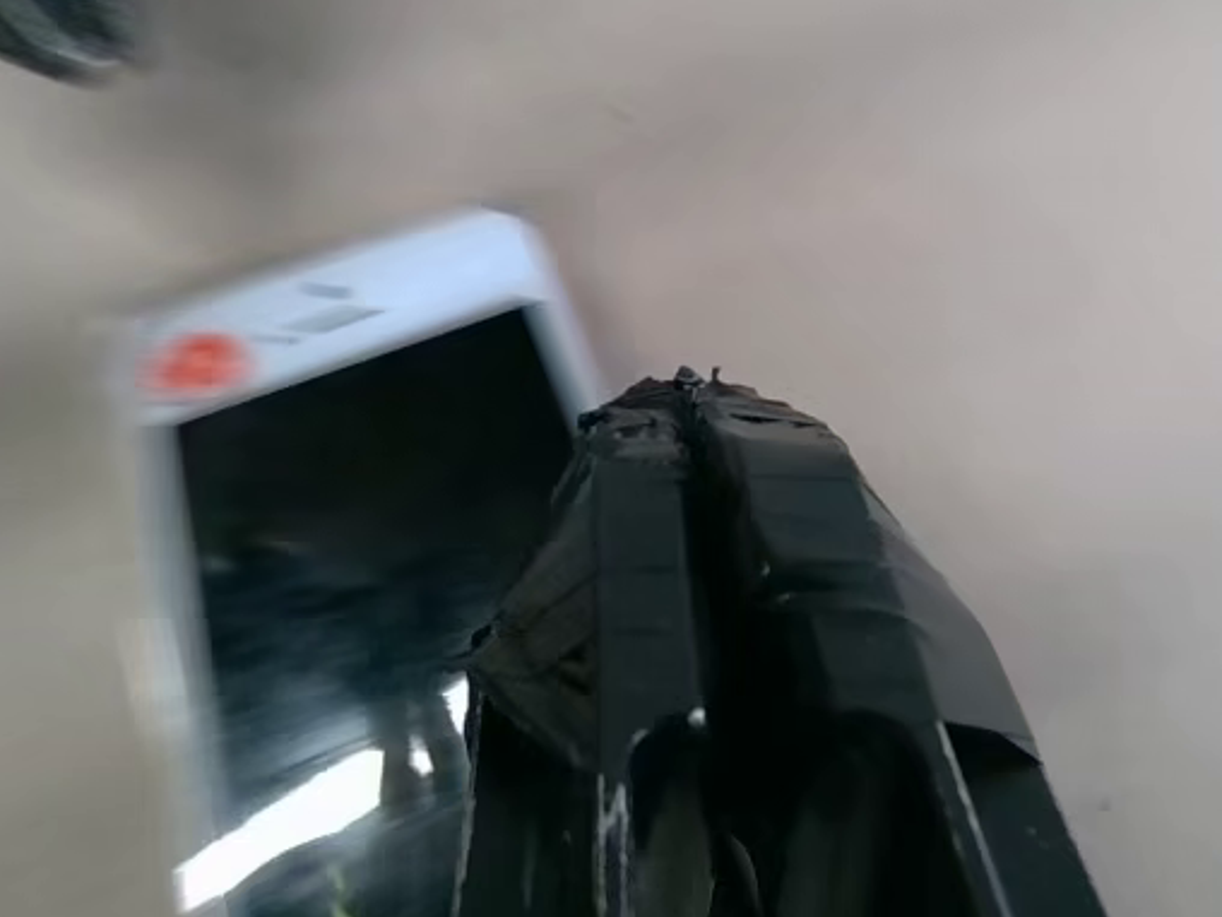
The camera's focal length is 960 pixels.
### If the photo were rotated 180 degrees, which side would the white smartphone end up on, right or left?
right

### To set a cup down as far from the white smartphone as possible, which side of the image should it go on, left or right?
right

